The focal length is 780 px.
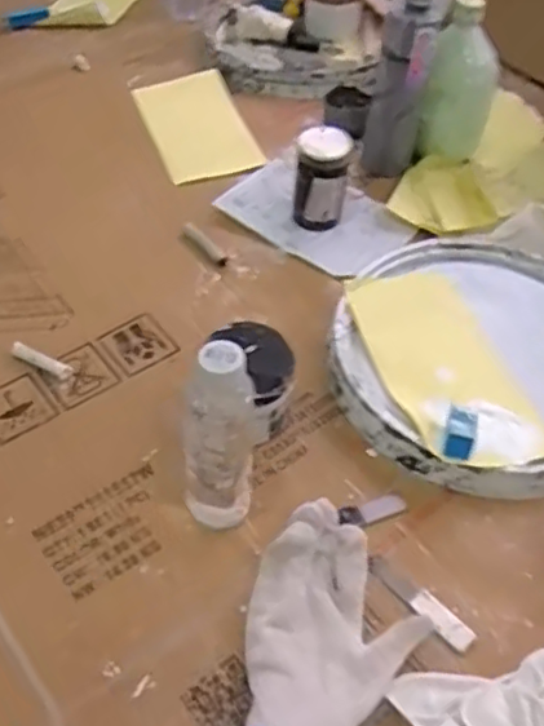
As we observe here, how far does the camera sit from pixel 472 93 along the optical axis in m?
0.91

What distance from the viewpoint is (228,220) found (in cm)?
87.4

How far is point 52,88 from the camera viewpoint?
1.06m

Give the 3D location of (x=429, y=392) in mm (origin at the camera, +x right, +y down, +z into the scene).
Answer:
(145, 27, 731)

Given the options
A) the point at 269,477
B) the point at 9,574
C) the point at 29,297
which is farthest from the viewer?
the point at 29,297

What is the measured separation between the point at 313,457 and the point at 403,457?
3.12 inches

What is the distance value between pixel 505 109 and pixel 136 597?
2.378 ft

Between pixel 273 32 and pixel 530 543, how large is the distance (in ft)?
2.54

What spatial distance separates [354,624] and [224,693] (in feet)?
0.35

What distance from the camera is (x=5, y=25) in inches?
44.03

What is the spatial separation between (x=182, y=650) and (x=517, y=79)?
2.951 ft

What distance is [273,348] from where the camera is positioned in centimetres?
67.8

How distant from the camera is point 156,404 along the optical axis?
0.72 metres

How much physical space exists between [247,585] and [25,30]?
897 mm

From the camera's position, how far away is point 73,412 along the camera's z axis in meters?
0.72

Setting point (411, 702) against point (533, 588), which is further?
point (533, 588)

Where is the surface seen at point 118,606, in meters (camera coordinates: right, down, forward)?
(-0.118, 0.186, 0.600)

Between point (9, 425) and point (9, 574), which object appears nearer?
point (9, 574)

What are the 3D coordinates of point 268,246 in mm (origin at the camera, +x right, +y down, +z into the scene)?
(-5, -131, 873)

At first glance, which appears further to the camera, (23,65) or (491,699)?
(23,65)

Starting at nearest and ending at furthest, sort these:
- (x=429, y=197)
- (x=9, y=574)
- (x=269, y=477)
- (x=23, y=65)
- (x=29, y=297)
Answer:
(x=9, y=574)
(x=269, y=477)
(x=29, y=297)
(x=429, y=197)
(x=23, y=65)

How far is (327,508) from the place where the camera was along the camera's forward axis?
633 millimetres

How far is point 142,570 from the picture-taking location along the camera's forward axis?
0.62 metres
